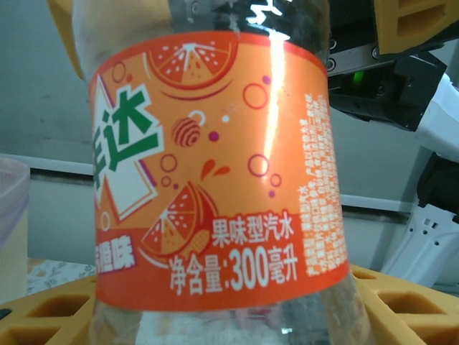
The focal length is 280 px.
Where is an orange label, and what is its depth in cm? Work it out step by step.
Position in the image: (219, 211)
Endpoints: (214, 32), (224, 308)
Size in pixels = √((224 - 214)² + (308 - 32)²) = 276 px
Physical size ≈ 5.3 cm
Distance from the camera = focal length · physical size / size in pixels = 280 · 5.3 / 276 = 5.4 cm
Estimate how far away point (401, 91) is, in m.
0.203
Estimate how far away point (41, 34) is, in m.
0.606
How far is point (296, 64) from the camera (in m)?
0.062
